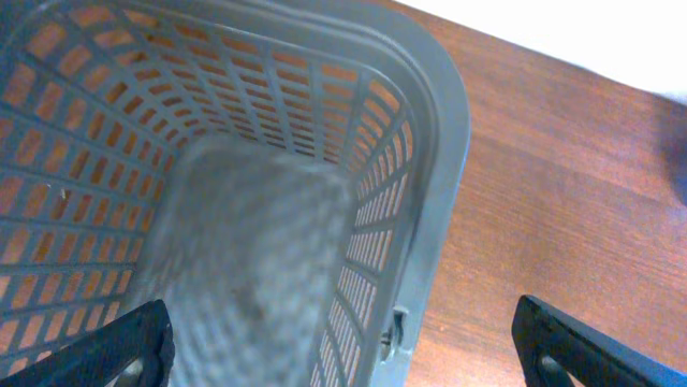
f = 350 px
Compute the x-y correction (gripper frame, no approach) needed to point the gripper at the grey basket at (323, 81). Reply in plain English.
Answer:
Aligning the claw with the grey basket at (323, 81) in gripper coordinates takes 1.4 cm to the left and 3.6 cm up.
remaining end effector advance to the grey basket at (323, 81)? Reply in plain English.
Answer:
Depth-wise, along the approach, the grey basket at (323, 81) lies in front of the fingers by 18.1 cm.
